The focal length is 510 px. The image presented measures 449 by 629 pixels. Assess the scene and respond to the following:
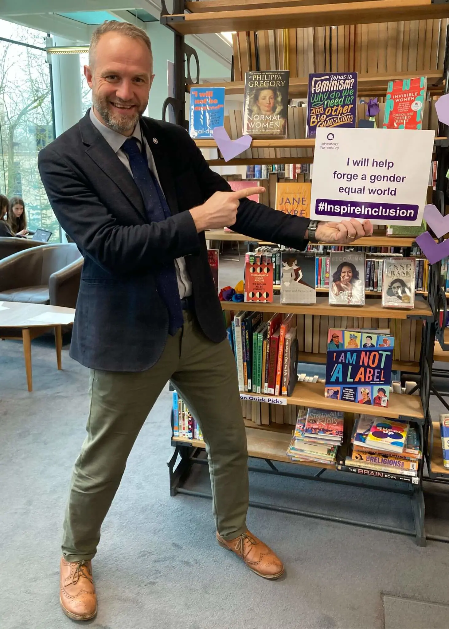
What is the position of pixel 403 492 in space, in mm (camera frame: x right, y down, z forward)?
(833, 828, 2369)

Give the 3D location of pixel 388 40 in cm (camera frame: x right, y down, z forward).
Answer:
(64, -107, 200)

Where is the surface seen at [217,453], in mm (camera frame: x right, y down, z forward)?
(-24, 513, 1886)

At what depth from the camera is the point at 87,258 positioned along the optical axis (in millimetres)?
1561

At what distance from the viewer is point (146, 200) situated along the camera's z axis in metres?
1.53

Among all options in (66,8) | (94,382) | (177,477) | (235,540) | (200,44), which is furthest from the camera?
(200,44)

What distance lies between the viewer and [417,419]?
2039mm

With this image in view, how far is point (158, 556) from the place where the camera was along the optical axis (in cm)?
202

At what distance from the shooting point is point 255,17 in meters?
1.86

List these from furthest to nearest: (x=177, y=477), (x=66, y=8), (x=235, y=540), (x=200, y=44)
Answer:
1. (x=200, y=44)
2. (x=66, y=8)
3. (x=177, y=477)
4. (x=235, y=540)

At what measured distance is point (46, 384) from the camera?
380 cm

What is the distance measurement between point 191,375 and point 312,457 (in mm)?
792

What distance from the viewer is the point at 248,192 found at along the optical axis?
1.51 metres

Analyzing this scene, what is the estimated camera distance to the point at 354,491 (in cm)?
246

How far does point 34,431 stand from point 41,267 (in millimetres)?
2568

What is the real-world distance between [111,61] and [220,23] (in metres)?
0.74

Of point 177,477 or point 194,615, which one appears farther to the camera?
point 177,477

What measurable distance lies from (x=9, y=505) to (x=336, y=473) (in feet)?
5.17

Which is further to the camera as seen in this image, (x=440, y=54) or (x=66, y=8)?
(x=66, y=8)

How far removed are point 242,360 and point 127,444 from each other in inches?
28.6

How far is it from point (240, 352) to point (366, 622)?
42.9 inches

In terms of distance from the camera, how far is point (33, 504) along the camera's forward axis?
2346 millimetres

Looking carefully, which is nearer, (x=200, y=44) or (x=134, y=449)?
(x=134, y=449)
